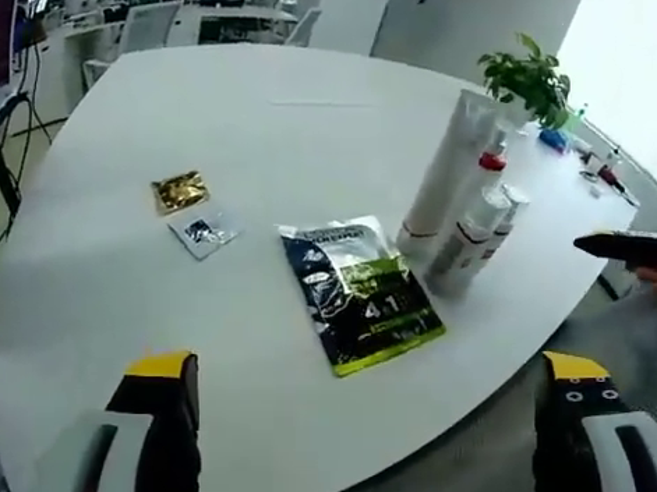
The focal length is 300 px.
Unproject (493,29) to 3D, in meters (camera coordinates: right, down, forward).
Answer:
(1.477, -2.026, 1.877)

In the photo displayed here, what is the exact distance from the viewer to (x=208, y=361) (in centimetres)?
20.2

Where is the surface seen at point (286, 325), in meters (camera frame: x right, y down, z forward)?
(-0.036, 0.066, 0.238)

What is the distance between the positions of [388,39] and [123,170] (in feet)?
12.685

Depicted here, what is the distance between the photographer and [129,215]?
0.274m

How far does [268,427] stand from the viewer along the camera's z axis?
179 mm

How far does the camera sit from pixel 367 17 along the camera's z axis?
2.300 meters

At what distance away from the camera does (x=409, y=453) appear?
178 mm

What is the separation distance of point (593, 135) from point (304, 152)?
2.365m

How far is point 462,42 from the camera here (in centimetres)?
221.9

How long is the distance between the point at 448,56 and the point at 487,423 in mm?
3260

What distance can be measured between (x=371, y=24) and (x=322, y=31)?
0.536m

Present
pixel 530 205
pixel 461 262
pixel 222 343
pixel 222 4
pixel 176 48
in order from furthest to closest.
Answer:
pixel 222 4, pixel 176 48, pixel 530 205, pixel 461 262, pixel 222 343

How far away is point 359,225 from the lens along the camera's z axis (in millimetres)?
335

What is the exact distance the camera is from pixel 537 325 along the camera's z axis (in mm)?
278

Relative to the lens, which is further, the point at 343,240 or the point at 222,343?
the point at 343,240

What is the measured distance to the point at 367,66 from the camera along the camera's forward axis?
93.2 centimetres

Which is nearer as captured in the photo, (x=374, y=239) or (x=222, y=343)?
(x=222, y=343)

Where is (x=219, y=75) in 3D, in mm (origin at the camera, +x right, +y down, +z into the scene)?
(-277, -399, 592)

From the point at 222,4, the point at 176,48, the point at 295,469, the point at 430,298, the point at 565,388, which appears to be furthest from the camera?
the point at 222,4

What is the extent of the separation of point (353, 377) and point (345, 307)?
0.208 feet

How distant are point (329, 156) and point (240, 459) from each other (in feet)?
1.280
